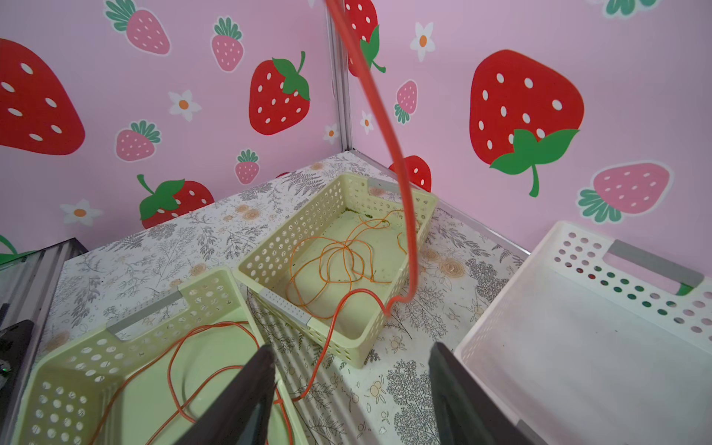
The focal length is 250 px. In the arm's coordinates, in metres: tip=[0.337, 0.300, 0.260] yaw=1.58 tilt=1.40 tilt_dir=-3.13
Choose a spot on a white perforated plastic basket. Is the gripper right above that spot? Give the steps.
White perforated plastic basket: pixel (587, 349)
Going straight down, the gripper lands: below the picture
Gap right in the picture ≈ 0.292 m
Gap up in the picture ≈ 0.108 m
Picture right, in the arm's axes = (cos(yaw), sin(yaw)) = (cos(1.58), sin(1.58)) = (-0.009, 1.000)
Picture up, in the arm's axes = (-sin(yaw), cos(yaw)) = (-1.000, -0.009)
Move = gap right × picture right + gap up × picture up = 0.292 × (-0.009, 1.000) + 0.108 × (-1.000, -0.009) = (-0.111, 0.291) m
Goal = tip + move = (0.337, 0.300) + (-0.111, 0.291) = (0.226, 0.591) m
Distance to move = √((-0.111)² + 0.291²) = 0.311 m
Lined up (within 0.02 m)? 0.311 ≥ 0.02, so no
